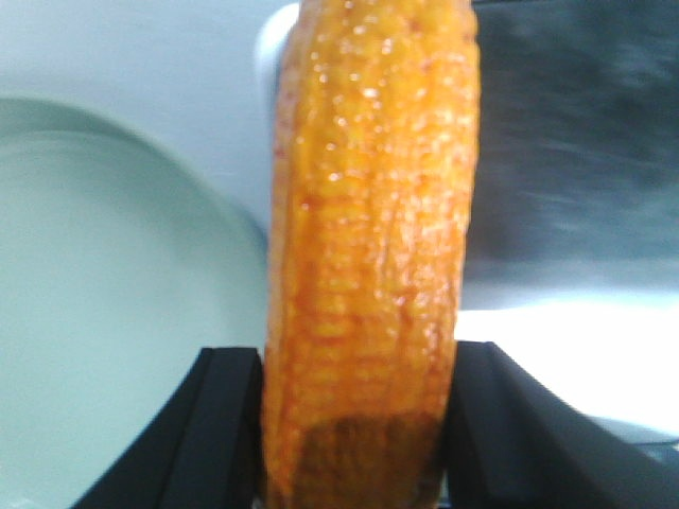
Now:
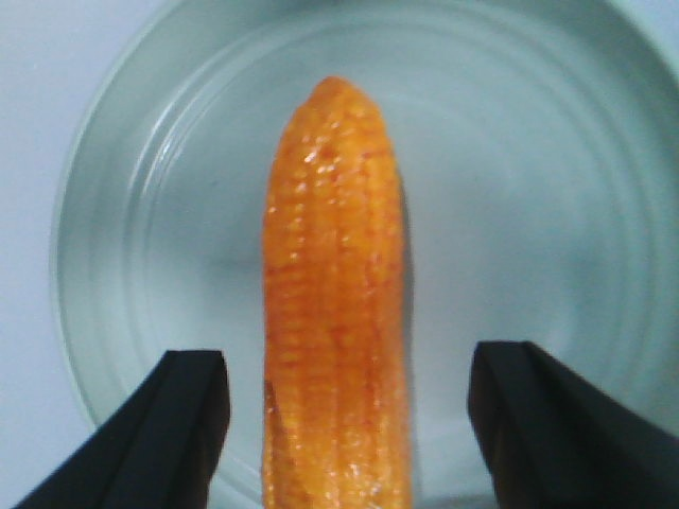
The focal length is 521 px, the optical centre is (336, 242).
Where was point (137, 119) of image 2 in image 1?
out of view
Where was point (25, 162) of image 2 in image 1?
out of view
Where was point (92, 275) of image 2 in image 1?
out of view
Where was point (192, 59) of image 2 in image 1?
out of view
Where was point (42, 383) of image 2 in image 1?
out of view
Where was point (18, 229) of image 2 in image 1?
out of view
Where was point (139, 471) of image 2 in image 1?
on the gripper
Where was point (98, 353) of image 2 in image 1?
out of view
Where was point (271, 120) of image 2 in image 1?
out of view
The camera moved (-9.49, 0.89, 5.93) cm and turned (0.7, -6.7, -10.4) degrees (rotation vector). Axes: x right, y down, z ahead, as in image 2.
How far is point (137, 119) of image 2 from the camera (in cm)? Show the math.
Match in image 1: out of view, so can't triangulate
Estimated depth: about 17.1 cm
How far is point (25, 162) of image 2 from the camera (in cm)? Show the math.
Match in image 1: out of view, so can't triangulate
Estimated depth: about 20.7 cm
